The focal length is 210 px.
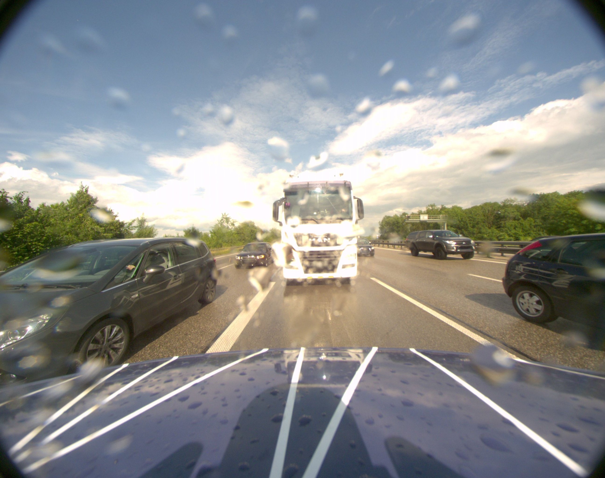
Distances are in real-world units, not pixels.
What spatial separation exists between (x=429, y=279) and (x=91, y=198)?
24419mm

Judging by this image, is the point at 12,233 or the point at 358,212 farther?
the point at 12,233

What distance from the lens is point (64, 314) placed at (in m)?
2.25

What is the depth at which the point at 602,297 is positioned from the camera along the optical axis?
2617 millimetres

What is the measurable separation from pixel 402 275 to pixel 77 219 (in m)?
21.7

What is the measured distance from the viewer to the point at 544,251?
137 inches

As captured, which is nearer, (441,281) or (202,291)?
(202,291)

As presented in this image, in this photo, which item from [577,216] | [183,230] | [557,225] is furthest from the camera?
[557,225]

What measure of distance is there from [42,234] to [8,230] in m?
1.51

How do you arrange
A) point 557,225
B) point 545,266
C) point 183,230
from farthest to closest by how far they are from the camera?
point 557,225, point 183,230, point 545,266

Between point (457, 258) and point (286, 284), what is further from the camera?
point (457, 258)

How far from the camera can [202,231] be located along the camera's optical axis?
3975 centimetres

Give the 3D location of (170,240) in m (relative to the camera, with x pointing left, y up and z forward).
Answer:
(14.00, 0.04, 22.33)

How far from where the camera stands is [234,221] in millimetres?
53002

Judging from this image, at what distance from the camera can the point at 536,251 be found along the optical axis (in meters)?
3.61

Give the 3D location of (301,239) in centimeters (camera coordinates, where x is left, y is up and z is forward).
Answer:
(7, 6, 650)

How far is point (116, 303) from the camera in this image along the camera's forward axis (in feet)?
9.02

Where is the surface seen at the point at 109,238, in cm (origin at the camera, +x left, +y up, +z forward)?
(1342, 19, 1470)

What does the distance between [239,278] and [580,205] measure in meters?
52.7

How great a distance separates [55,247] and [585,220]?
5958 centimetres

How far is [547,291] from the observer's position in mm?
3228

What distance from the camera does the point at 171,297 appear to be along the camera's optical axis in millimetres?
3785

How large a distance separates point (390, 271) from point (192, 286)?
27.0ft
